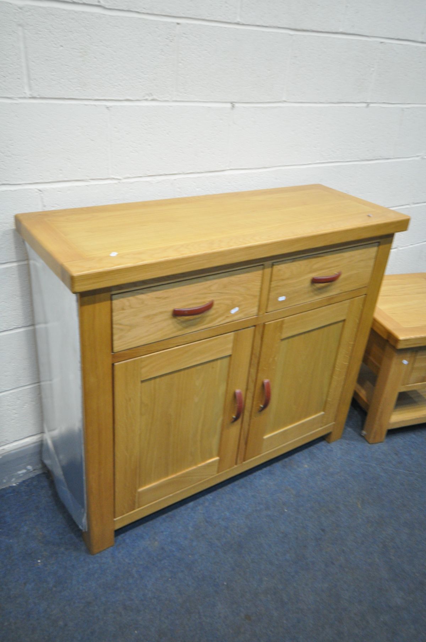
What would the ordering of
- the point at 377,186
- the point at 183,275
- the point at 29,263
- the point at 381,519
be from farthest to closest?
the point at 377,186
the point at 381,519
the point at 29,263
the point at 183,275

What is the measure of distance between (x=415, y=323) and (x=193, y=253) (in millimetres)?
1003

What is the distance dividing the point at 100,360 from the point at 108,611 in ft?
2.16

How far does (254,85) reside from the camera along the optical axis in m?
1.51

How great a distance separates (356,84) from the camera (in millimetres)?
1733

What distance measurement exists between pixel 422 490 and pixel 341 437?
0.33m

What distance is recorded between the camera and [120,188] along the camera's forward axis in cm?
140

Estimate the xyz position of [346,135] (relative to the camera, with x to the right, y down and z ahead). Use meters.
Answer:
(0.48, -0.67, 1.81)

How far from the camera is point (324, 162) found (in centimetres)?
180

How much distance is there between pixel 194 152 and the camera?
1.48 metres

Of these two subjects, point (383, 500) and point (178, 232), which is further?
point (383, 500)

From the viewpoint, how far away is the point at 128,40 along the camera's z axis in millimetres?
1253

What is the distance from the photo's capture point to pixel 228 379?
54.2 inches

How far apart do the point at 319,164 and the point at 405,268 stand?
82 centimetres

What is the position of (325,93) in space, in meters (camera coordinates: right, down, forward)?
(0.37, -0.76, 1.68)

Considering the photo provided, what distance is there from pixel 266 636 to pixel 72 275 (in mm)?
991

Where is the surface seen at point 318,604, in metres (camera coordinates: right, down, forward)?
(0.28, 0.75, 1.32)

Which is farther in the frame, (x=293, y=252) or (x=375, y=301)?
(x=375, y=301)

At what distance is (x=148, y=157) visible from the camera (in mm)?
1409

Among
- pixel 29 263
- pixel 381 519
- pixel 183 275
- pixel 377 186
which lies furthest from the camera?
pixel 377 186

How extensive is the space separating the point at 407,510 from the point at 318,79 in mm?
1424

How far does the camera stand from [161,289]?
111 cm
